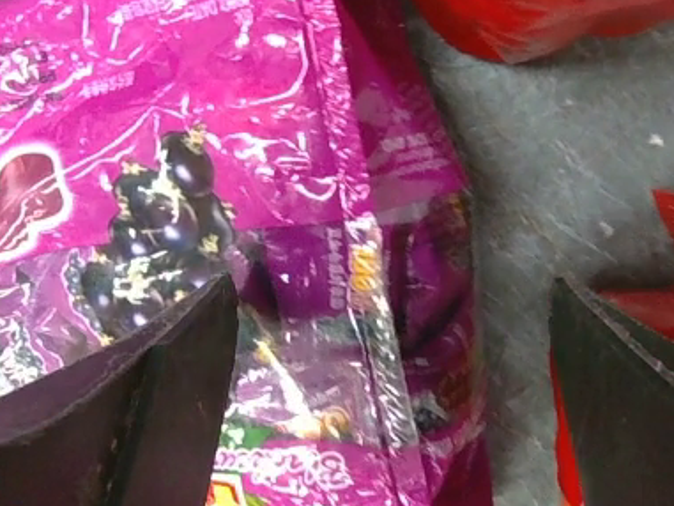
[INFO] the floor purple bag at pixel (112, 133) horizontal side vs hand: left
[INFO] the floor purple bag forward distance from tips along the tool axis: 3 centimeters
